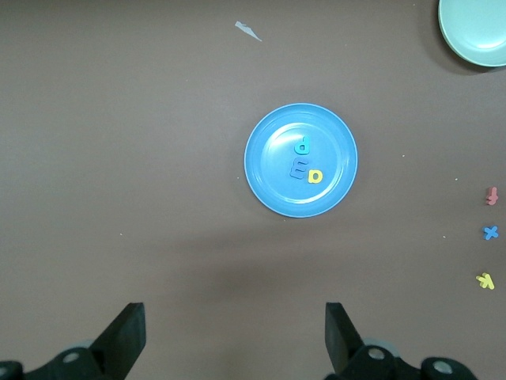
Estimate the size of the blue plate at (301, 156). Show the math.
Real size ≈ 19.7 cm
Edge pixels: (301, 104), (301, 217)
Size in pixels = 217 - 104 = 113 px
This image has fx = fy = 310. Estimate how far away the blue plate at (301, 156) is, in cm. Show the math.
Distance from the camera = focal length · real size / size in pixels = 310 · 19.7 / 113 = 54.0 cm
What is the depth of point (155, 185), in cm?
55.4
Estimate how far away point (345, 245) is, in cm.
57.3
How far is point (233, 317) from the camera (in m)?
0.58
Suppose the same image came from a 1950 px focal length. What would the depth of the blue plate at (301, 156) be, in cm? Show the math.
Distance from the camera = focal length · real size / size in pixels = 1950 · 19.7 / 113 = 340.0 cm
